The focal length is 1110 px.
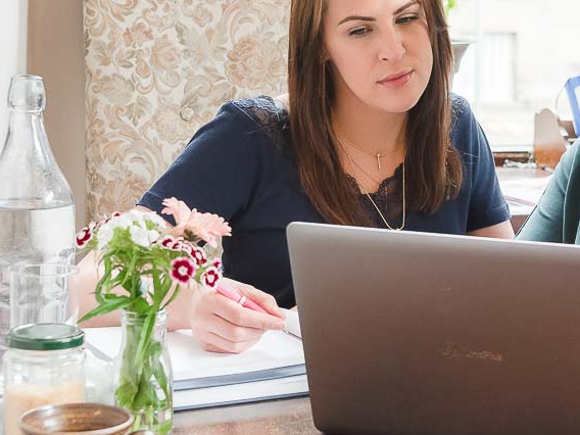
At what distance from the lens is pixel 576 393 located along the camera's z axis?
0.96 metres

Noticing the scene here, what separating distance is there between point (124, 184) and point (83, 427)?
1.77 metres

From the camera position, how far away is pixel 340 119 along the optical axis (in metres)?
1.82

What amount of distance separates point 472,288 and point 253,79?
1734mm

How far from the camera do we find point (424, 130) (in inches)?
70.3

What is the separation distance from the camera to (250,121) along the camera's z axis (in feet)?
5.79

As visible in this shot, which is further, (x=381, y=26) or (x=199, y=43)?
(x=199, y=43)

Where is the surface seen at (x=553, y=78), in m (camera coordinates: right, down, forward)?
(0.87, -0.46, 3.61)

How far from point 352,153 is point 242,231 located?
0.22 metres

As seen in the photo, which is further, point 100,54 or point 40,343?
point 100,54

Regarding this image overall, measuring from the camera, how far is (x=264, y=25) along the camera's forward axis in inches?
103

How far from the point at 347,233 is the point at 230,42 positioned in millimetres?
1663

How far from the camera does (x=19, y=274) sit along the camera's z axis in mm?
1171

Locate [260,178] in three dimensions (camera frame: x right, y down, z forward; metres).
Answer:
(-0.04, -0.06, 1.76)

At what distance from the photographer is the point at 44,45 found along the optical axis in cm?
268

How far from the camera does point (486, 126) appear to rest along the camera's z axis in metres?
3.65

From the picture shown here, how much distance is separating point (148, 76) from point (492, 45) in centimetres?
139

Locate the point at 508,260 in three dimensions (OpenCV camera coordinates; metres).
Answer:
(0.18, 0.04, 0.93)

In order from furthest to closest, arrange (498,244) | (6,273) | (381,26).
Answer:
(381,26) > (6,273) > (498,244)

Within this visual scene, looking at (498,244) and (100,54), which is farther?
(100,54)

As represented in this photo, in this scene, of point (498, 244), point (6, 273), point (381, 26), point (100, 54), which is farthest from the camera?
point (100, 54)

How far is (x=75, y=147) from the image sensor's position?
2.73 metres

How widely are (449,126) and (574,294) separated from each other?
92 centimetres
